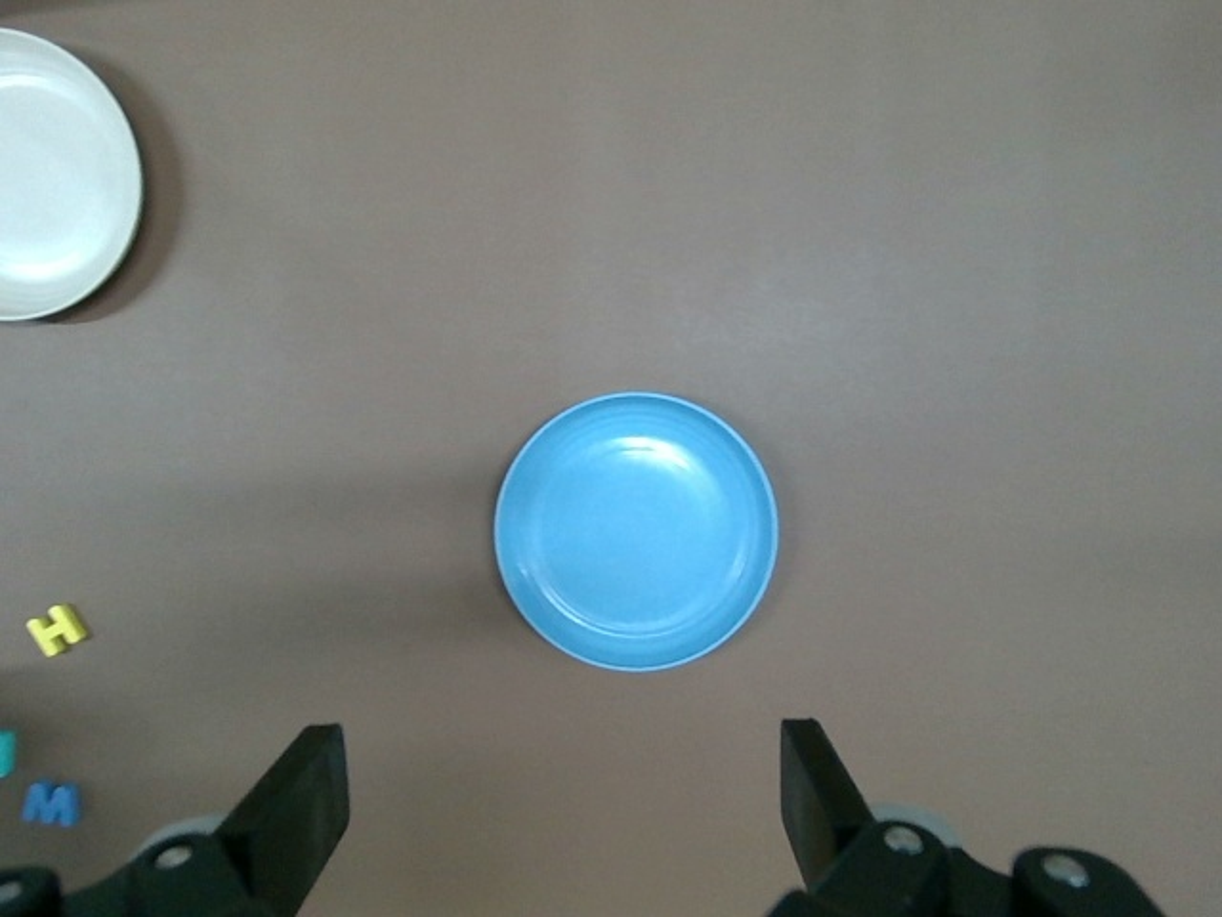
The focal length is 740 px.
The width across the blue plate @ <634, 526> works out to 197 mm.
